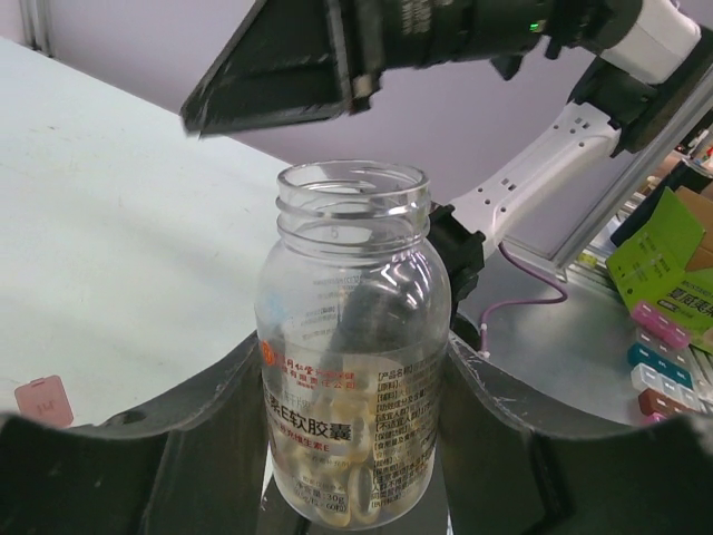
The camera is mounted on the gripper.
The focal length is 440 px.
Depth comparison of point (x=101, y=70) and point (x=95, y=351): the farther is point (x=101, y=70).
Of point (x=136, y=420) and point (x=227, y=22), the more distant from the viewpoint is point (x=227, y=22).
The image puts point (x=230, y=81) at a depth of 8 in.
